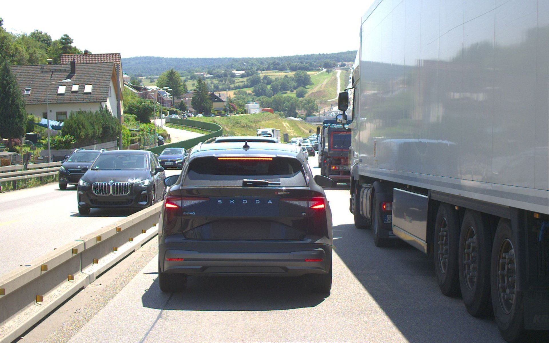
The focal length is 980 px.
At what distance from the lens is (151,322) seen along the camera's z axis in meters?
8.80

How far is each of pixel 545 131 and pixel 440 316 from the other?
10.2 ft

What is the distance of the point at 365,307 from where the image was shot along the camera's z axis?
9.67 m

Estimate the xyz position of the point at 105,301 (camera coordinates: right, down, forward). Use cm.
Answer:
(-170, 135, 999)

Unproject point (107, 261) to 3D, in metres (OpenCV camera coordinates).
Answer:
(-1.96, 1.11, 11.66)

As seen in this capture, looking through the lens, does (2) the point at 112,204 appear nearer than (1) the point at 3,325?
No

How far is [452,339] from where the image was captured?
26.3 feet

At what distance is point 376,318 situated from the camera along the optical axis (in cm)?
904

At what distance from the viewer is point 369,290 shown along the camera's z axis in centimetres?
1080

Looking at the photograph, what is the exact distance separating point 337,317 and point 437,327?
3.22ft

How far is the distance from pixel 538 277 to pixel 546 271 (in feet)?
1.83

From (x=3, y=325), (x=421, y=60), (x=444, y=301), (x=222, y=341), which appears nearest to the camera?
(x=3, y=325)

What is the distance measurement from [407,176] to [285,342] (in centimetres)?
543

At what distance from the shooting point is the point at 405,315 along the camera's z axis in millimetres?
9223

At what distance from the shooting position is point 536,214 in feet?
22.2

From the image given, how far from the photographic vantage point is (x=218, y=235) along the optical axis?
9.37 metres

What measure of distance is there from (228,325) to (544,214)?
3213mm

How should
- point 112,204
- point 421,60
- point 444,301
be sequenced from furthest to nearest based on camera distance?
point 112,204 > point 421,60 > point 444,301

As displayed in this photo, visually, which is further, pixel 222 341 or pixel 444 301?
pixel 444 301

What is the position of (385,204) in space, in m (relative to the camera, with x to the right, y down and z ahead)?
(1.80, 0.57, 15.66)

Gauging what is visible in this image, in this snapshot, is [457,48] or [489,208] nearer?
[489,208]

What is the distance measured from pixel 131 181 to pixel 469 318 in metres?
15.9

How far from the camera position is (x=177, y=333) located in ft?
27.2
